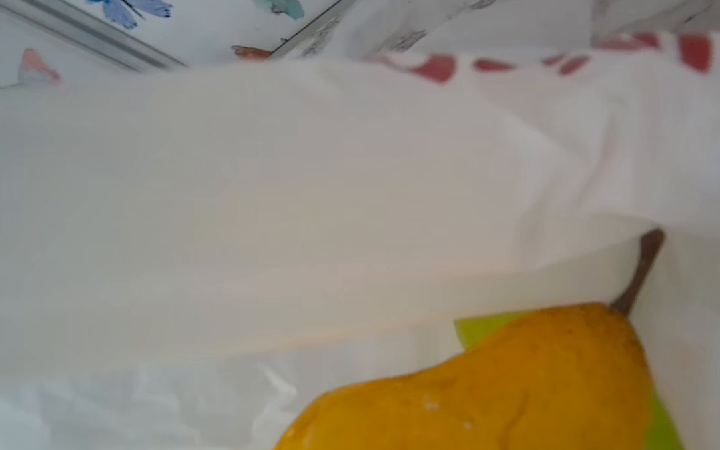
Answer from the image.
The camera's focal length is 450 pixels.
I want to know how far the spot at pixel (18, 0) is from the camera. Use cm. 59.4
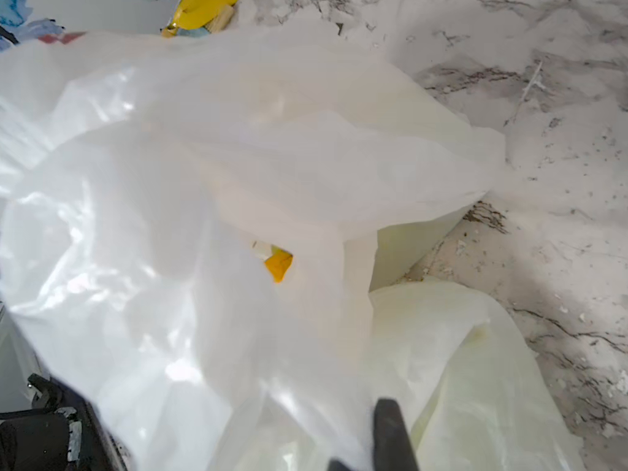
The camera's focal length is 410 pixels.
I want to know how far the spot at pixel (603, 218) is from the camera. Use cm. 22.7
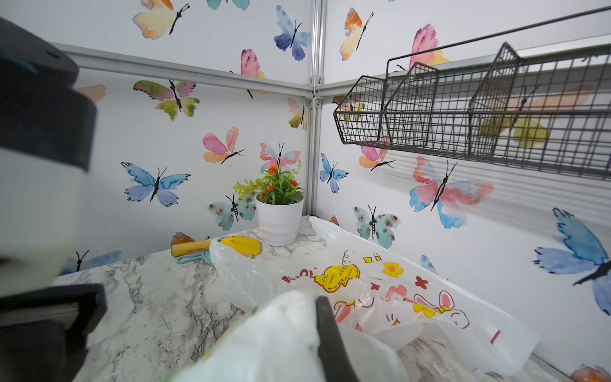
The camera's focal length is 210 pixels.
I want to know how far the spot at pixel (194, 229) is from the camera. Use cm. 61.0
